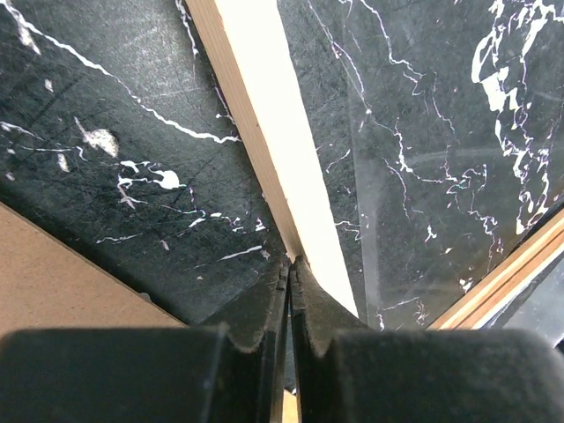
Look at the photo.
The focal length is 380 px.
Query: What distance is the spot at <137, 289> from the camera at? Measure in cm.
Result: Close to 13 centimetres.
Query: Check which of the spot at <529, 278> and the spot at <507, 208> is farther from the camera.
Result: My answer is the spot at <529, 278>.
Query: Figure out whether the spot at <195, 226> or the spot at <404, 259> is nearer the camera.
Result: Pretty sure it's the spot at <195, 226>.
